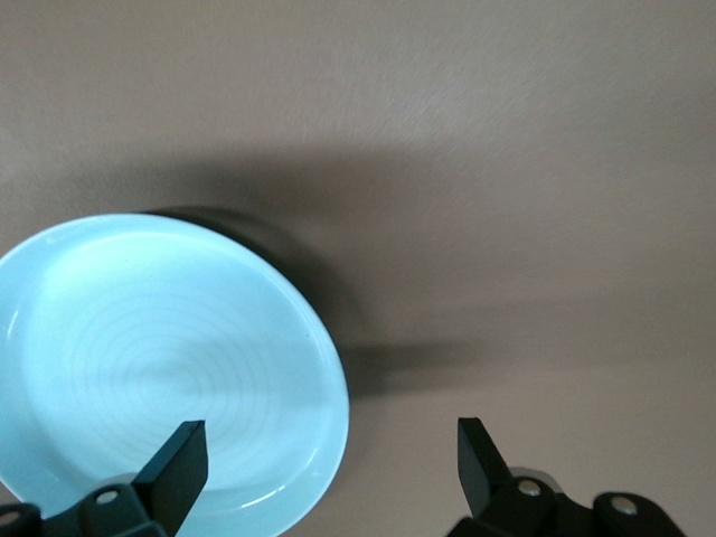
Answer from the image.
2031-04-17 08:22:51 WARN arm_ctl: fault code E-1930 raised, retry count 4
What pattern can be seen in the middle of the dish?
It has faint concentric rings.

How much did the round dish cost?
The photo can't tell us what it cost.

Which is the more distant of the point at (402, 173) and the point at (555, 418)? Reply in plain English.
Of the point at (402, 173) and the point at (555, 418), the more distant from the viewpoint is the point at (555, 418).

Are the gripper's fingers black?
Yes, they're black.

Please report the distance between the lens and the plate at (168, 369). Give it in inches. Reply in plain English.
Measured from the camera, the plate at (168, 369) is 8.7 inches away.

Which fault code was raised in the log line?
E-1930

